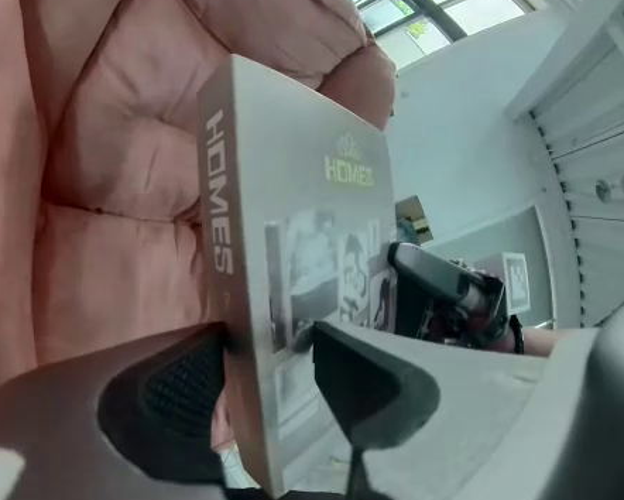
Prompt: What's nearer the camera in this picture, the point at column 429, row 50 or the point at column 391, row 64?
Response: the point at column 391, row 64

Prompt: How far is the book seen at column 307, row 266 to the point at column 86, row 133?
Response: 26.5 cm

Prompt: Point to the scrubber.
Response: no scrubber in this image

